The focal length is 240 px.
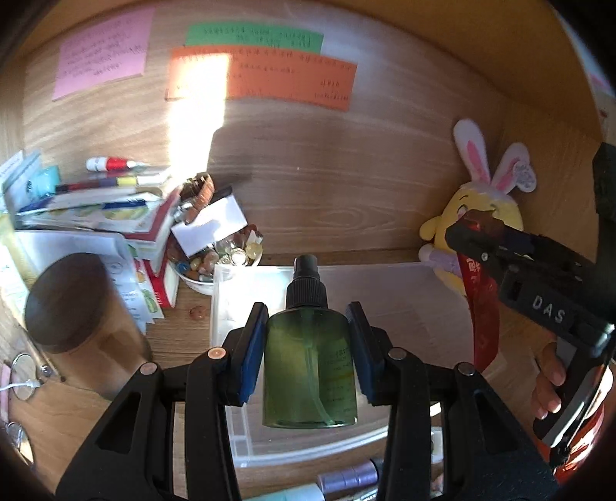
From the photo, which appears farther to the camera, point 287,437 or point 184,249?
point 184,249

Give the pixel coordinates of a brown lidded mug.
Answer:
[73,308]

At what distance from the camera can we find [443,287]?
26.5 centimetres

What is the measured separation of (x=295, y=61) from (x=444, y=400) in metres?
0.292

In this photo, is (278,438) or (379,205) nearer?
(278,438)

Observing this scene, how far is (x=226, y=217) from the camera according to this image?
216mm

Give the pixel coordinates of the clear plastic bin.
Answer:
(404, 305)

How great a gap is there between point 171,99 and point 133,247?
161 mm

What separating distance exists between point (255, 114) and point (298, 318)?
0.226m

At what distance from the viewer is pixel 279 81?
0.677ft

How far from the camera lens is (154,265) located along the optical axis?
19.2 cm

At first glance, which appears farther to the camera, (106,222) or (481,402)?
(106,222)

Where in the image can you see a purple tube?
(349, 480)

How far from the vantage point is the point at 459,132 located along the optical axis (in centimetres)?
27.4

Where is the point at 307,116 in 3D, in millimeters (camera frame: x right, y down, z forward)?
(-1, -151, 241)

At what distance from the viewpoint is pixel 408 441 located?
0.039 metres

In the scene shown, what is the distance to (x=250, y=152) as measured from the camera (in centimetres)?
25.2

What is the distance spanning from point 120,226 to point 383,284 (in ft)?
0.871

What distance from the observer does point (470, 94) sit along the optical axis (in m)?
0.245

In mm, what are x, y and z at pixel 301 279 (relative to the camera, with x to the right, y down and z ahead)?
(-3, 15, 119)

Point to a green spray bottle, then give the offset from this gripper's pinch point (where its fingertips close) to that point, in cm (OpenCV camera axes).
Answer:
[310,366], offset (0.1, 0.9, -4.9)
